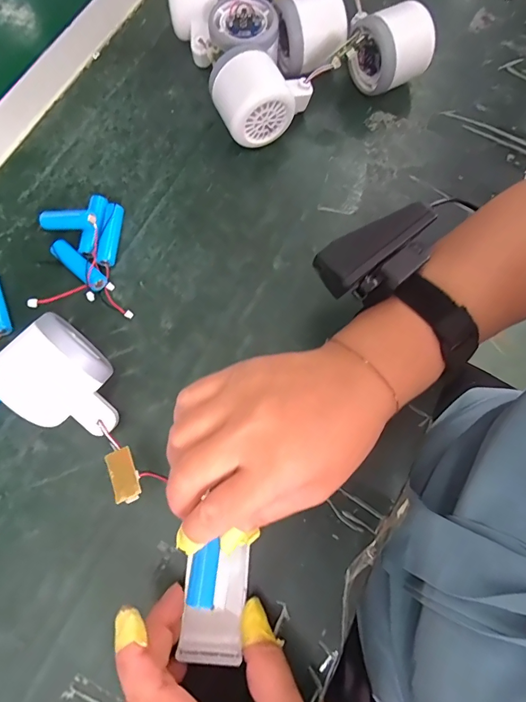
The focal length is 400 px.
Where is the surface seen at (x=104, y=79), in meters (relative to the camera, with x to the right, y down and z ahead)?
(-0.149, -0.255, 0.367)

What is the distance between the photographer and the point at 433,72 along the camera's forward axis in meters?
0.367

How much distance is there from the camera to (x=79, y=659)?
258mm

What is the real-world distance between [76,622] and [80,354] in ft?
0.552

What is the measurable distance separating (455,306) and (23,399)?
0.258 metres

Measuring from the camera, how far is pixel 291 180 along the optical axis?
34.3 cm

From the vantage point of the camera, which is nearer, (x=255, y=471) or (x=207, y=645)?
(x=255, y=471)

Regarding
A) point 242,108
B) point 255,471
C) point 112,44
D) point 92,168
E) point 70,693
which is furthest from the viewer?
point 112,44

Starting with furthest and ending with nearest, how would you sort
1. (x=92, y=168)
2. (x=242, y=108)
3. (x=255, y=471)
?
(x=92, y=168)
(x=242, y=108)
(x=255, y=471)

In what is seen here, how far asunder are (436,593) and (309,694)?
0.096 m

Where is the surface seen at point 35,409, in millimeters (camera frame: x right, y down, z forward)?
(-139, 35, 250)

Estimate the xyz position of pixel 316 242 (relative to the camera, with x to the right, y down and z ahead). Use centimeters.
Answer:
(4.3, -8.9, 32.6)

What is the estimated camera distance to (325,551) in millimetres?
272

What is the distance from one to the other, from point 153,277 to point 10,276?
0.112 metres

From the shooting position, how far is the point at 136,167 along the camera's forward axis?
0.345 metres

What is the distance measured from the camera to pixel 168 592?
0.846 ft

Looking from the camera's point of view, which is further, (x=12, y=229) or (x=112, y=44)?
(x=112, y=44)

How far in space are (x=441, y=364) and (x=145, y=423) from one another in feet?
0.656

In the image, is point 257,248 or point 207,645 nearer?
point 207,645

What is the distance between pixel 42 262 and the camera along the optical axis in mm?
322

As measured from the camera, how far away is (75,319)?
1.028 ft

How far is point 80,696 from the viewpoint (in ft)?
0.828

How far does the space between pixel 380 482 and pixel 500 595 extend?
85 mm
